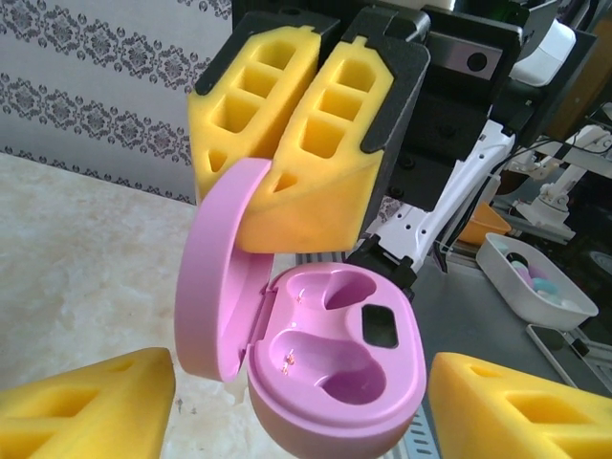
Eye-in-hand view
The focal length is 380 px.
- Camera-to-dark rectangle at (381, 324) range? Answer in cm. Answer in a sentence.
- The camera is 9.1 centimeters from the dark rectangle at (381, 324).
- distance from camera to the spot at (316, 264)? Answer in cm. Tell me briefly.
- About 11.1 centimeters.
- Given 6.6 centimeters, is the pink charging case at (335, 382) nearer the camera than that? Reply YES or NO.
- NO
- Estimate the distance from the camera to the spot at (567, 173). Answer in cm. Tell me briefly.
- 121.2 centimeters from the camera.
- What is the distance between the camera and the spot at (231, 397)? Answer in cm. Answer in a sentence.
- Its depth is about 39.5 centimeters.
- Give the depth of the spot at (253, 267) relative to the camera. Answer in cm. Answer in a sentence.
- It's roughly 10.2 centimeters from the lens.
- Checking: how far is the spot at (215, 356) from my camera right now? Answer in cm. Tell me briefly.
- 7.2 centimeters, roughly.
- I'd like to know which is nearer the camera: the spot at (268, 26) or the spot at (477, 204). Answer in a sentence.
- Pretty sure it's the spot at (268, 26).
